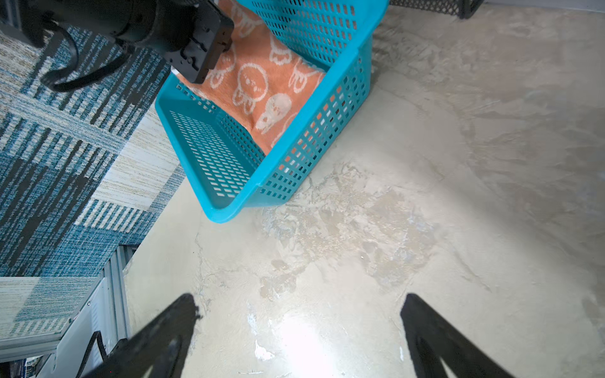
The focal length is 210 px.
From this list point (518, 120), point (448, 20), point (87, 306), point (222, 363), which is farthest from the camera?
point (87, 306)

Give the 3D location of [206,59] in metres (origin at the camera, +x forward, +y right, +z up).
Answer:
(0.213, -0.097, 0.122)

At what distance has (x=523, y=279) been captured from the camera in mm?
170

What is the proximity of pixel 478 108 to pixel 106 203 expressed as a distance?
0.672 m

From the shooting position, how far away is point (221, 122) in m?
0.450

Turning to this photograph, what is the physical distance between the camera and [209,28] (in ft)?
0.663

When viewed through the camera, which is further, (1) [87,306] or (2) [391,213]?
(1) [87,306]

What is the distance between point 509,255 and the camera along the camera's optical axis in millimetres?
178

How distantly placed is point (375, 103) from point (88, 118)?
1.608 ft

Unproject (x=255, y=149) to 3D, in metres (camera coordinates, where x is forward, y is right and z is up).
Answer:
(0.368, -0.080, 0.064)

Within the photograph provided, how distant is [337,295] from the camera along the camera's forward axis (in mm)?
237

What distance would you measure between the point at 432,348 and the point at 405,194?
0.173m

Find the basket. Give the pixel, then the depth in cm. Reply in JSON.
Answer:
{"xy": [229, 164], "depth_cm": 33.0}

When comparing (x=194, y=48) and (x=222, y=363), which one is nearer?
(x=194, y=48)

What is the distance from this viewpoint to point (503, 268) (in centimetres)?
17.8

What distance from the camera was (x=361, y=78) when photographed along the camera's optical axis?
23.9cm

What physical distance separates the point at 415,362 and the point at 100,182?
0.591 meters

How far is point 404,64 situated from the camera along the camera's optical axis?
275 mm
